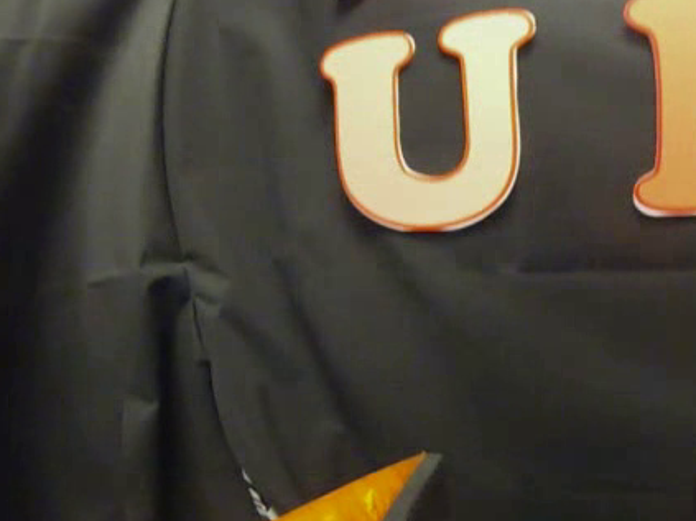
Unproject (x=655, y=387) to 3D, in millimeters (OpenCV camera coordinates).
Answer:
(372, 191, 580)

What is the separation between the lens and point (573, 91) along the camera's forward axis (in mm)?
596

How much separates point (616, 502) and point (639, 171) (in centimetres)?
53.3

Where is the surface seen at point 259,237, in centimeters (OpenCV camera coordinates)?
(-14.9, -4.1, 88.7)

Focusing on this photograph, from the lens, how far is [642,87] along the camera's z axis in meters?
0.549

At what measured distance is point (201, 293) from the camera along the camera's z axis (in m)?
0.891

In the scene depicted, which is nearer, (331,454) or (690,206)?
(690,206)

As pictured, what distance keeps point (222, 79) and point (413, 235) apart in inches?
18.74

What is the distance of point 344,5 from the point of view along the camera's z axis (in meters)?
0.789

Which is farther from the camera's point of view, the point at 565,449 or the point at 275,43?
the point at 275,43

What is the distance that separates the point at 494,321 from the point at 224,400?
0.483m

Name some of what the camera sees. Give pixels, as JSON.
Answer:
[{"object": "booth wall", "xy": [51, 257]}]

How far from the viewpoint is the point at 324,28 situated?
80.9 cm

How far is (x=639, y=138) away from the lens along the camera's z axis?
55.5cm

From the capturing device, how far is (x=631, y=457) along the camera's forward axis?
60.8 cm

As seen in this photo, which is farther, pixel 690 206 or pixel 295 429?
pixel 295 429

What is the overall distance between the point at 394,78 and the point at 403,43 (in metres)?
0.061

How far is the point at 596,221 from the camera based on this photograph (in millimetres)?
595
